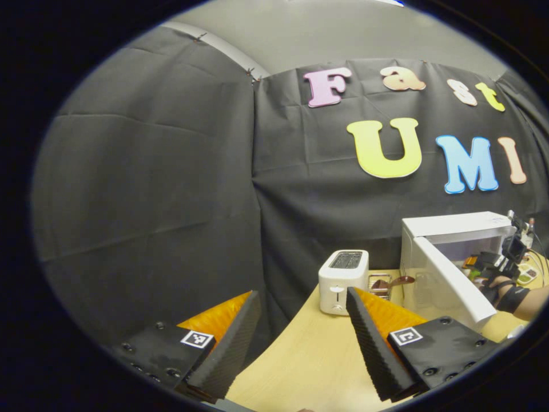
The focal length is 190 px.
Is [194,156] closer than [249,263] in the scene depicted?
Yes

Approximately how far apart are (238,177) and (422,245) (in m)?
0.77

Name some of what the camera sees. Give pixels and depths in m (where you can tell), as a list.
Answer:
- white toaster (342,280): 0.429 m
- small rack (383,283): 0.436 m
- wooden table (299,354)
- white microwave (451,229): 0.329 m

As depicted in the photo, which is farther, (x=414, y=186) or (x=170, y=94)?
(x=414, y=186)

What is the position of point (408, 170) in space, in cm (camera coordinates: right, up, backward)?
(57.9, 18.6, -63.4)

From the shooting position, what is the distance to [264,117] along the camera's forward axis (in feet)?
3.12

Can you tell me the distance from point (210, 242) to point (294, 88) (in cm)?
106.1

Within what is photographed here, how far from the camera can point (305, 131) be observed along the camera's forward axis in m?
0.86

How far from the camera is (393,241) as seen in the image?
0.67m

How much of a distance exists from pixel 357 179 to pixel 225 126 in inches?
26.72

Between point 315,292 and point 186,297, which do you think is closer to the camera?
point 186,297

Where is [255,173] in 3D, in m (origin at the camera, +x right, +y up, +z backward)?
(-0.100, 0.194, -0.938)

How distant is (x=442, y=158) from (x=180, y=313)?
130.8cm

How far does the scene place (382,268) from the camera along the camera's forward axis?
0.70 metres

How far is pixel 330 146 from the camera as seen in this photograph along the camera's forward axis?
801 millimetres

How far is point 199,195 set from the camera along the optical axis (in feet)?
2.14

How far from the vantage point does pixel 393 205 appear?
67.5cm

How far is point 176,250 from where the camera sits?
540mm
